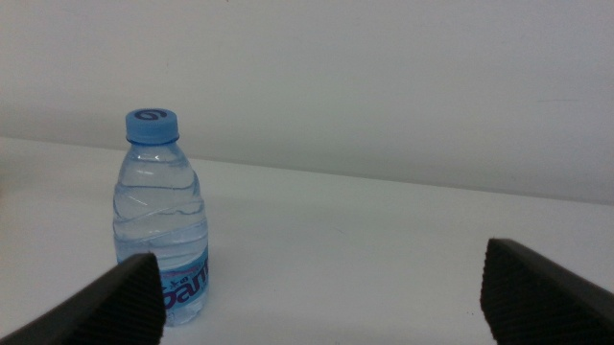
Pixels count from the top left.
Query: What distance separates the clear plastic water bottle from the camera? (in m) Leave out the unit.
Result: 0.289
